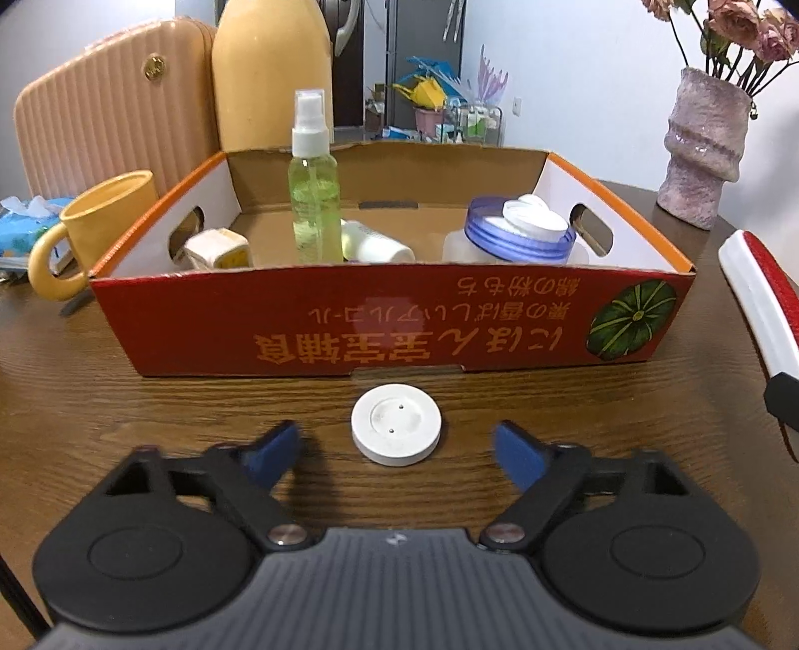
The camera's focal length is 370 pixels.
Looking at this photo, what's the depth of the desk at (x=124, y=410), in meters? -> 0.168
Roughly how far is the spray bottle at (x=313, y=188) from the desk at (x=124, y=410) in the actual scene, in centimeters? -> 17.3
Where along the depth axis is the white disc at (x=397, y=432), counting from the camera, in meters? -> 0.160
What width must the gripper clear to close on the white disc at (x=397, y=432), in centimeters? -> 4.1
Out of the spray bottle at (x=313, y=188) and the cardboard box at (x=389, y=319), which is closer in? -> cardboard box
